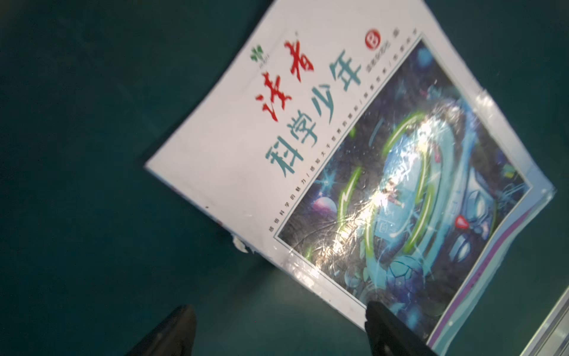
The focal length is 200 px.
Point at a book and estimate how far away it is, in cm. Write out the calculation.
Pixel: (348, 151)
Endpoints: (285, 271), (453, 47)
Apparent size = sqrt((453 - 285)**2 + (271 - 47)**2) = 280 px
Actual size ~ 19.5 cm
Depth = focal length * actual size / apparent size = 200 * 19.5 / 280 = 13.9 cm
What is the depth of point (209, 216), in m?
0.123
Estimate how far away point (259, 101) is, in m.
0.122
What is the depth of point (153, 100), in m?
0.113
